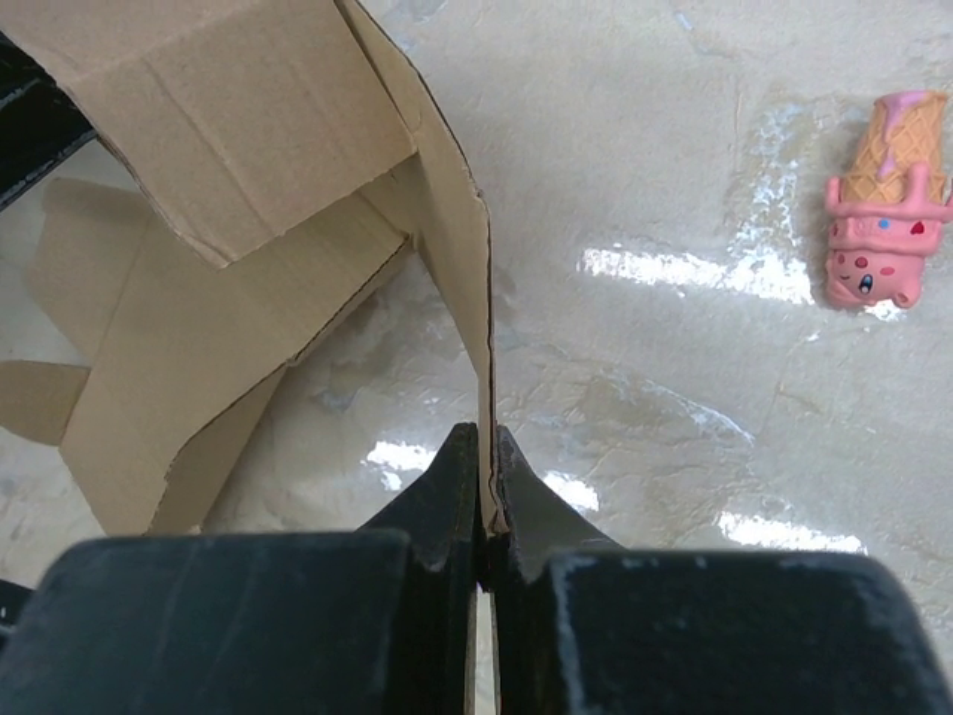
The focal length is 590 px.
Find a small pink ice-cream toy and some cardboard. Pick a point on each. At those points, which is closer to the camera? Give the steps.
Small pink ice-cream toy: at (888, 209), depth ~ 19.3 cm
Cardboard: at (300, 155), depth ~ 12.6 cm
Comparison: 12.6 < 19.3
Answer: cardboard
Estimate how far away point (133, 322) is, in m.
0.256
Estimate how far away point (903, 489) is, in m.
0.227
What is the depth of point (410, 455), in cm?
27.6
